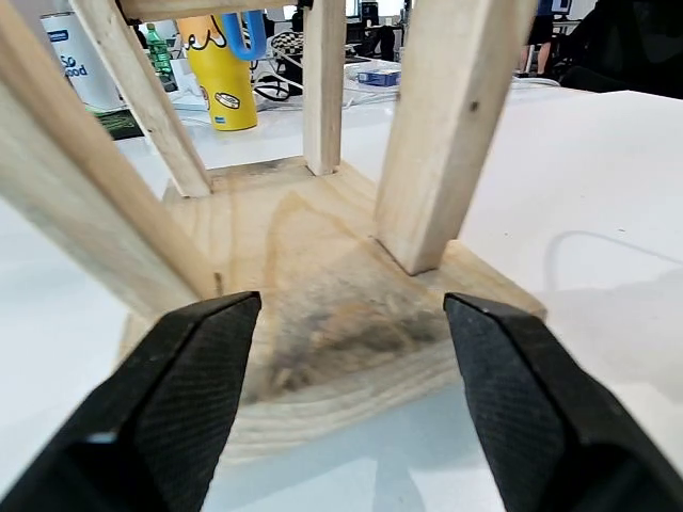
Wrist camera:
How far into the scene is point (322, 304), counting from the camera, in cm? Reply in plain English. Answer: Point (322, 304) lies at roughly 12.7 cm from the camera.
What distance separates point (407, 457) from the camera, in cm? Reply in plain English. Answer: In this image, the depth of point (407, 457) is roughly 11.1 cm.
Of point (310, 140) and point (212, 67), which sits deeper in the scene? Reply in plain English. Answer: Between point (310, 140) and point (212, 67), the more distant from the lens is point (212, 67).
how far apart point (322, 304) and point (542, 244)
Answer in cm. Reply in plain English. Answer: The Euclidean distance from point (322, 304) to point (542, 244) measures 15.7 cm.
